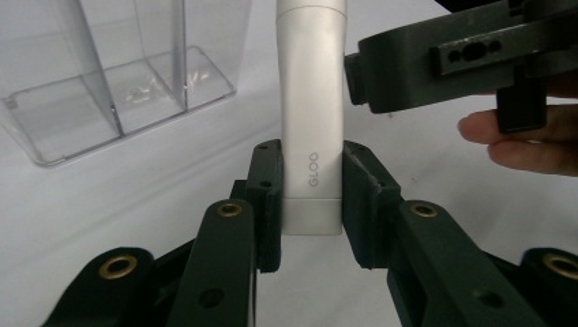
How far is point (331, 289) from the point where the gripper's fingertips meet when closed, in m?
0.08

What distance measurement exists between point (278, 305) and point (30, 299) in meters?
0.11

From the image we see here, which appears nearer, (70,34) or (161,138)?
(70,34)

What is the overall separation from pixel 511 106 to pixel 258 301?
0.16 meters

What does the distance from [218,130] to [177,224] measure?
2.68 inches

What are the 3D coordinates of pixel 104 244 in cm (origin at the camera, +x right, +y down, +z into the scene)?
(-8.9, 3.9, 14.1)

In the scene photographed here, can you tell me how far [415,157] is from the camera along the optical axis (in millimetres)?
233

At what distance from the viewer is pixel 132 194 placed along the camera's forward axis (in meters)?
0.16

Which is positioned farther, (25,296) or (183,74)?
(183,74)

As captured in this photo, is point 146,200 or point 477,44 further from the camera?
point 146,200

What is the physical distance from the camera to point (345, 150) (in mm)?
91

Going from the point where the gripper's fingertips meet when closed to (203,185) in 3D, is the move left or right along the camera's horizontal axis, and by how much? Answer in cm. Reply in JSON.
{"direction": "left", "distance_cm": 5.9}

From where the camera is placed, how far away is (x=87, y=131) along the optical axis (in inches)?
6.07

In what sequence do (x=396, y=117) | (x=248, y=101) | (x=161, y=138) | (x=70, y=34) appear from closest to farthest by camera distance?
(x=70, y=34)
(x=161, y=138)
(x=248, y=101)
(x=396, y=117)

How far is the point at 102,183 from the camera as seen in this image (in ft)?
0.51

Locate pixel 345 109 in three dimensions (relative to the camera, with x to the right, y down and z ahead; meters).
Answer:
(0.046, -0.044, 0.241)

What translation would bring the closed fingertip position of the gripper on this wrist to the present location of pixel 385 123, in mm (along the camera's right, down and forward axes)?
(70, -36, 134)

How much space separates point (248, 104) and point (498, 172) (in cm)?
21.7

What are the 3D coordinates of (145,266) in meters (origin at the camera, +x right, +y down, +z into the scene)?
(-0.027, 0.019, 0.056)

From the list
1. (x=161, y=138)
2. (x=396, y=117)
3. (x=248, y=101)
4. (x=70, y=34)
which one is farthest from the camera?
(x=396, y=117)

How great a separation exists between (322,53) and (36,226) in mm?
151

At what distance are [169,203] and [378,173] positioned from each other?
122 millimetres

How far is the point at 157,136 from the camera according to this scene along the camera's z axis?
18.0 centimetres

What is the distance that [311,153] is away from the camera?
9.0 centimetres

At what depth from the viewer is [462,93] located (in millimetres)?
89

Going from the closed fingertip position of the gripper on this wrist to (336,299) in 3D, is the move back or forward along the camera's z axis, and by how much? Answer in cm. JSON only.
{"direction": "forward", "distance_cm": 4.5}

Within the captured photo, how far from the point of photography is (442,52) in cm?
8.4
